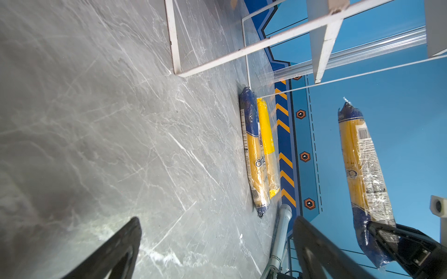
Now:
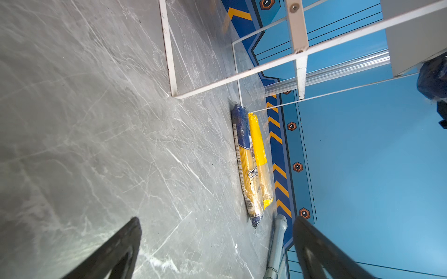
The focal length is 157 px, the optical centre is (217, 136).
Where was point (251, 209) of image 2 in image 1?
[257, 199]
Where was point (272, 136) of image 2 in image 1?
[279, 124]
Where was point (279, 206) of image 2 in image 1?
[284, 196]
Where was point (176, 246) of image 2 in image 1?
[179, 238]
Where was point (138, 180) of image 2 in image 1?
[135, 168]
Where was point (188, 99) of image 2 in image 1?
[193, 78]
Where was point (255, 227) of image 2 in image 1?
[260, 217]
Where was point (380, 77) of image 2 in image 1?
[403, 61]
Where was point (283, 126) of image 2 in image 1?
[292, 114]
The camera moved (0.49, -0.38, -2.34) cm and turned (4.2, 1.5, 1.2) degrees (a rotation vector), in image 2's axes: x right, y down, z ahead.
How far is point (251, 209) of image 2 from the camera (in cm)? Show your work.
Match in image 1: (257, 199)
Lens distortion: small, but non-square pixels can throw off triangulation
Depth by eye ≈ 38.3 cm
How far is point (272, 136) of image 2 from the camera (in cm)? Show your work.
Match in image 1: (279, 124)
Lens distortion: small
Without the rotation = (279, 124) rotated by (-4.2, -1.5, -1.2) degrees = (274, 134)
Parallax in x = 274 - 272 = 2 px, too small to triangulate
Depth by eye ≈ 85.7 cm
